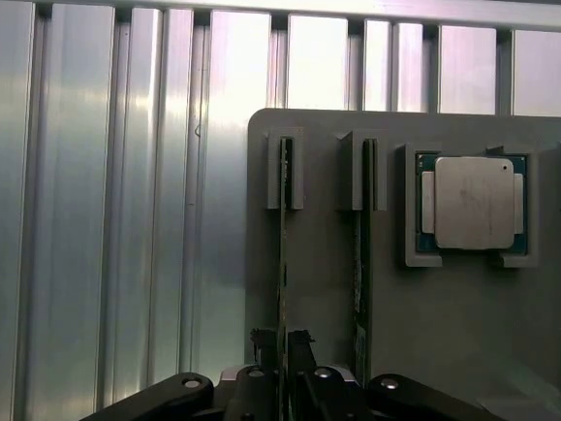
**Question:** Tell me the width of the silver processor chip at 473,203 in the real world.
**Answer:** 3.8 cm or so.

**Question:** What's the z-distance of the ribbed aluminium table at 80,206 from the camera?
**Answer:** Close to 18.8 cm.

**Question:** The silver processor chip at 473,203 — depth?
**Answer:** It's 17.5 cm away.

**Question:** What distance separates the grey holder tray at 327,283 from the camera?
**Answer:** Roughly 18.3 cm.

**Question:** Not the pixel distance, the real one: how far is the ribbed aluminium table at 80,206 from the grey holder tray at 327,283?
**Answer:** Around 12.7 cm, point to point.

